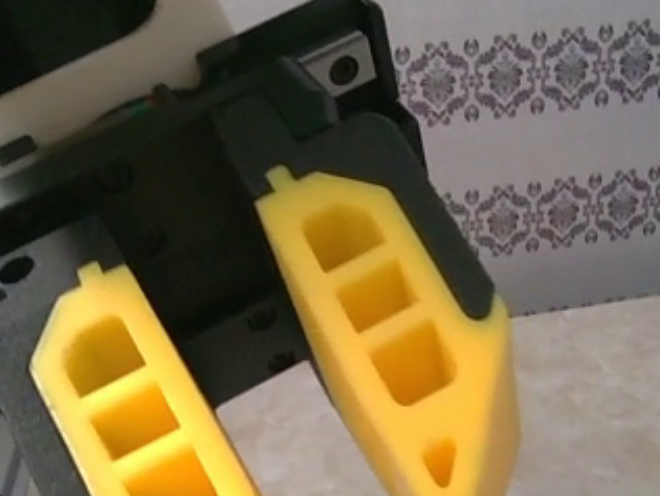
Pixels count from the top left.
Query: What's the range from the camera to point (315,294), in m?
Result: 0.122
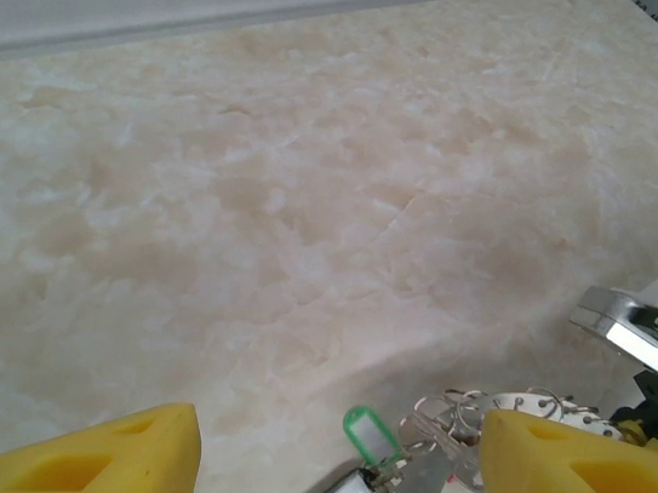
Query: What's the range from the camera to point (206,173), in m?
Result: 0.389
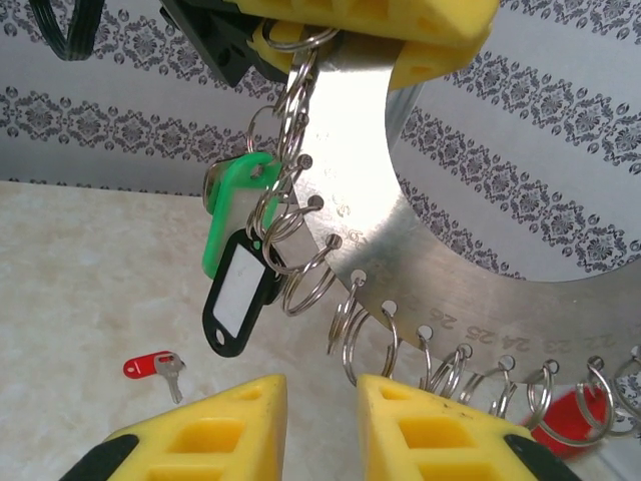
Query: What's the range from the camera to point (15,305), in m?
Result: 0.372
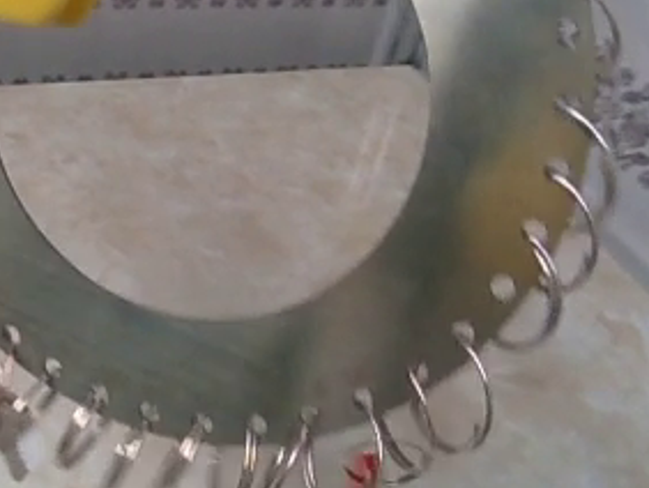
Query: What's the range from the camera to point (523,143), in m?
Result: 0.160
